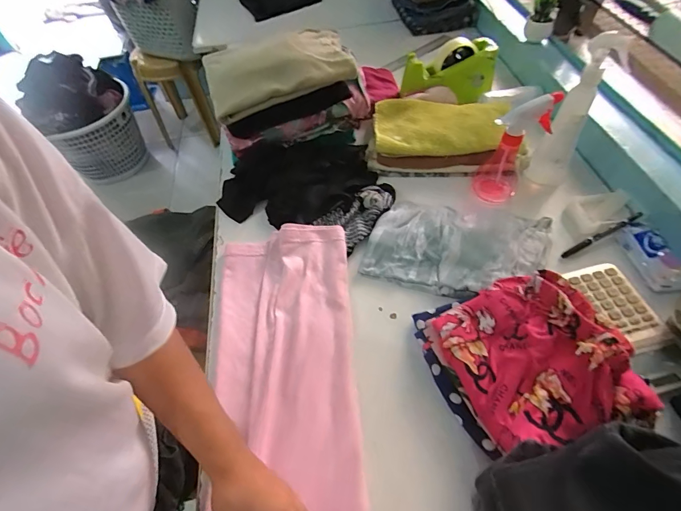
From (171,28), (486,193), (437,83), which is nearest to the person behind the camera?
(486,193)

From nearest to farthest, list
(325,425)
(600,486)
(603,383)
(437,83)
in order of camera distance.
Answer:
1. (600,486)
2. (603,383)
3. (325,425)
4. (437,83)

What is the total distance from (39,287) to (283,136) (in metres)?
0.56

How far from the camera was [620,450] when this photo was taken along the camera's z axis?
10.68 inches

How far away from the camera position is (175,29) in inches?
52.94

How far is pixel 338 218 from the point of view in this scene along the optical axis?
62.6 cm

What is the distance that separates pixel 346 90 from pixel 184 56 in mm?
1093

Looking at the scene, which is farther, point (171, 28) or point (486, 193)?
point (171, 28)

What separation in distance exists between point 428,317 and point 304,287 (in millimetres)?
186

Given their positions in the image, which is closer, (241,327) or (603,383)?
(603,383)

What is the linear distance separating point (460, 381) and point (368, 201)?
32.7cm

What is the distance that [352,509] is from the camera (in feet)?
1.25

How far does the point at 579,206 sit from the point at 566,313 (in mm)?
278

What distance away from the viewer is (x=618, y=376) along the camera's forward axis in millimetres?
367

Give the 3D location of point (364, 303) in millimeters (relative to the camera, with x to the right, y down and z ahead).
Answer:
(35, 71, 540)

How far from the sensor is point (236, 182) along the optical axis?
674 mm

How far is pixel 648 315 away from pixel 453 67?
583mm

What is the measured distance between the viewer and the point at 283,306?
0.53 meters

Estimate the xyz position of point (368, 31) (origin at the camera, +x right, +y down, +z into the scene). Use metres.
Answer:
(0.083, -0.668, 1.085)

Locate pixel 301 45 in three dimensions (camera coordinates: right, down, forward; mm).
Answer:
(-69, -368, 638)

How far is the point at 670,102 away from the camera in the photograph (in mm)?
677

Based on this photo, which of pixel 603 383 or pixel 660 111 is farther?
pixel 660 111

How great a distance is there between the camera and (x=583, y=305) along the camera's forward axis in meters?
0.41
